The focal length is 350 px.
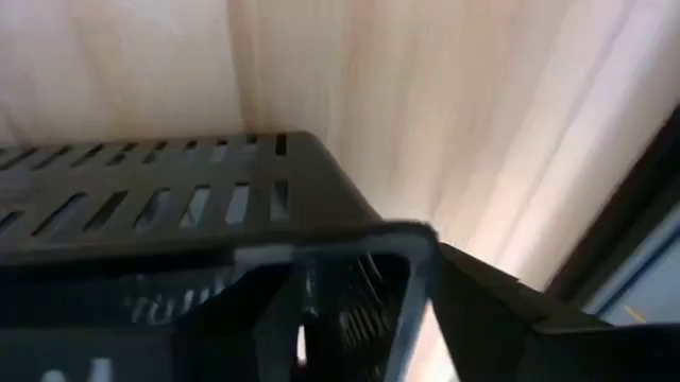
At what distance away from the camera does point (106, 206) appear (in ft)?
0.223

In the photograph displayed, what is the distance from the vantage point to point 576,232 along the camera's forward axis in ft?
0.526

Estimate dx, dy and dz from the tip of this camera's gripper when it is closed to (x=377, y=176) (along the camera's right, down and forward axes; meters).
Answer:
(0.003, -0.025, 0.012)

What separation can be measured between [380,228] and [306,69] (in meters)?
0.054

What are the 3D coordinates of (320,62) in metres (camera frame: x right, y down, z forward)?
(-0.005, -0.036, 0.093)

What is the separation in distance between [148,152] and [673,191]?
0.176 meters

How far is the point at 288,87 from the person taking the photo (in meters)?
0.096

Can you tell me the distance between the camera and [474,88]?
106 mm

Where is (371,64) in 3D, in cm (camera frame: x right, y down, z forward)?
(0.9, -3.6, 9.5)

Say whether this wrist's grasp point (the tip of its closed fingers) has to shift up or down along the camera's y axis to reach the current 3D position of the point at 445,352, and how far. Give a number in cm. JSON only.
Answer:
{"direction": "down", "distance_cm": 8.8}

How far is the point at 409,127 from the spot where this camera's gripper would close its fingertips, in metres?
0.042

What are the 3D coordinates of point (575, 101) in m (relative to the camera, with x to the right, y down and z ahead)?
(0.080, -0.031, 0.115)

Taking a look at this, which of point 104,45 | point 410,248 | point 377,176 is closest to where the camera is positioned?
point 410,248

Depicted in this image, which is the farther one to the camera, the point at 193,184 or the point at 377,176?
the point at 377,176

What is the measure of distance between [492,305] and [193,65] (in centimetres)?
9.1

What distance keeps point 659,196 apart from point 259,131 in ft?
0.486

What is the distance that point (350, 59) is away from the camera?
9.4cm

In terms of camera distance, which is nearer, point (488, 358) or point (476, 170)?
point (488, 358)

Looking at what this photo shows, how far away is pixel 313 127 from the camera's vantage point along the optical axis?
0.346 ft

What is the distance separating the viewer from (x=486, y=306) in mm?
71

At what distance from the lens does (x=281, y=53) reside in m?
0.090

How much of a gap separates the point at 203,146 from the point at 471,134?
3.35 inches

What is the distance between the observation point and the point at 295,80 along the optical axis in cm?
9.5

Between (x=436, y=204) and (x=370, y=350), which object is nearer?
(x=370, y=350)

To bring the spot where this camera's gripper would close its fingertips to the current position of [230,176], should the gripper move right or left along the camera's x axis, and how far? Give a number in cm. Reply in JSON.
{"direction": "left", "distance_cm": 3.6}

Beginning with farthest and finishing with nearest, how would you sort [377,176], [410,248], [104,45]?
[377,176] > [104,45] > [410,248]

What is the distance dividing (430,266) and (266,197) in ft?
0.118
